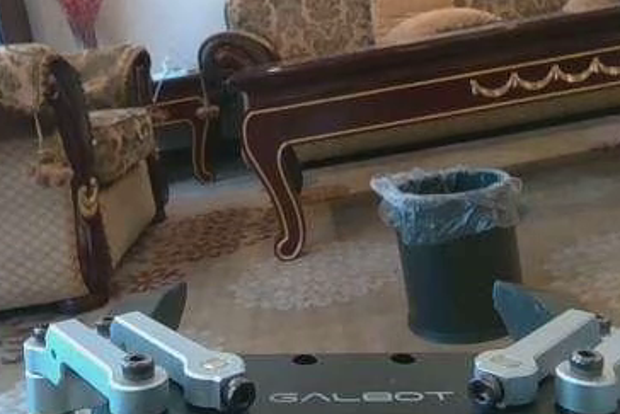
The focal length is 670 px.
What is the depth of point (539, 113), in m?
2.916
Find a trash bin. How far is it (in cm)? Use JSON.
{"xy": [455, 217], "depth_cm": 113.7}
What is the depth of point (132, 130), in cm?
202.7
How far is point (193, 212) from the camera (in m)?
2.591
